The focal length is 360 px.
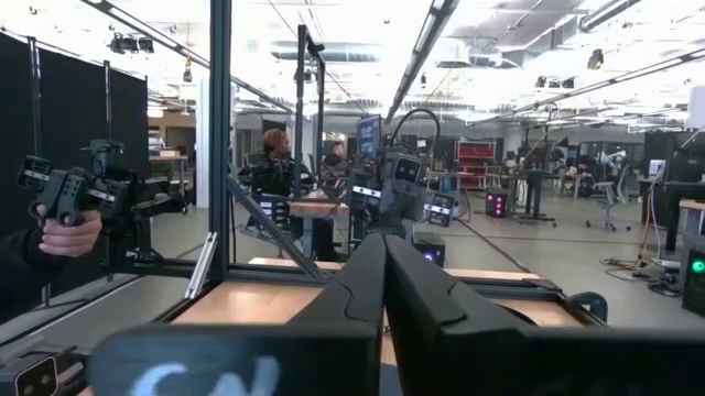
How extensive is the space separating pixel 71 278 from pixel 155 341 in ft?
10.330

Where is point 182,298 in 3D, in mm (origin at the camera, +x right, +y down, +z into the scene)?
(-311, 189, 654)

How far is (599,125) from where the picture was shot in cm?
481.2

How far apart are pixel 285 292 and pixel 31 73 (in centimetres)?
246.2

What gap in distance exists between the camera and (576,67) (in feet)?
14.970

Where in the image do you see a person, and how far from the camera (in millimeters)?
(50, 238), 540 millimeters

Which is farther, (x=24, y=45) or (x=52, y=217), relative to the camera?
(x=24, y=45)

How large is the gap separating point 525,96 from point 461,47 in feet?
3.550

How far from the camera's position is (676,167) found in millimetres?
3452

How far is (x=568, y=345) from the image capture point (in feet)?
0.111

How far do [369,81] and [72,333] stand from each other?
369.9cm

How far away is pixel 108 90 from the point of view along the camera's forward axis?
8.963 ft

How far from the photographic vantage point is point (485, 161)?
4736mm

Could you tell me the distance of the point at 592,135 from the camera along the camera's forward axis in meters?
4.845

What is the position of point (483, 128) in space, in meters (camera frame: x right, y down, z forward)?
(1.784, -0.922, 4.818)

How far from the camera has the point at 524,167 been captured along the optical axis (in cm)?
473.9

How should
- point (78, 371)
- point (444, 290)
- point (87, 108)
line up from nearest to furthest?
1. point (444, 290)
2. point (78, 371)
3. point (87, 108)

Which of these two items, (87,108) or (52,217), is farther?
(87,108)
